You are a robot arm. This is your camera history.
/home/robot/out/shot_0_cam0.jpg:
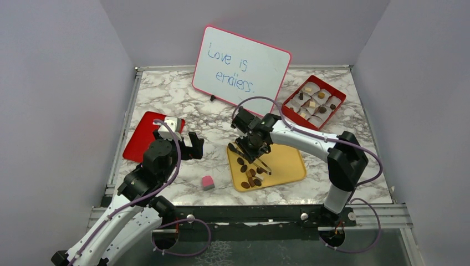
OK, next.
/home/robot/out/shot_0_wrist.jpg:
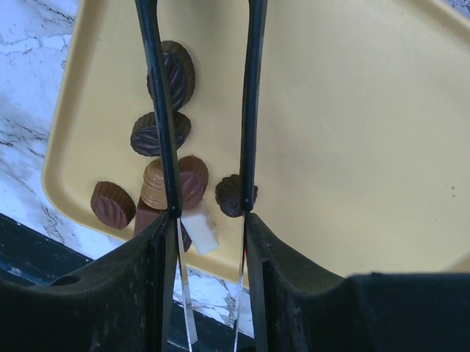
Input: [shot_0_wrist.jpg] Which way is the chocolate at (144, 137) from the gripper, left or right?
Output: Left
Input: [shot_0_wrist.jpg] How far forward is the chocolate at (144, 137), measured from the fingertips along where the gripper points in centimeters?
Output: Roughly 5.3 centimeters
